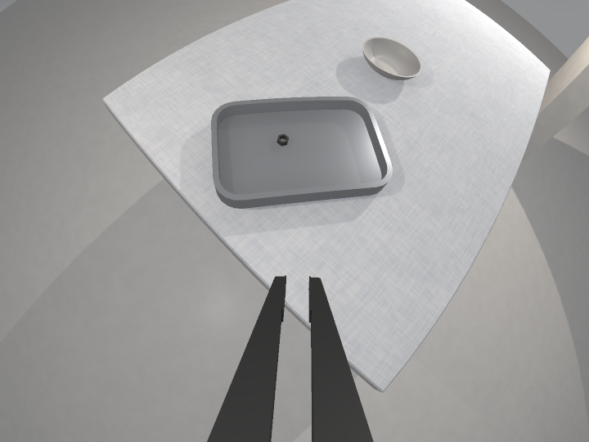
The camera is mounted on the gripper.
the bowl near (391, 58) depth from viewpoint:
17.9 in
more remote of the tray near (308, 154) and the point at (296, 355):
The point at (296, 355)
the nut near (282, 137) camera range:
14.3 in
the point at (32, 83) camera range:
52.8 in
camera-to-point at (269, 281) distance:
12.0 in
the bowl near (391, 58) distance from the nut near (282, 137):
10.7 in
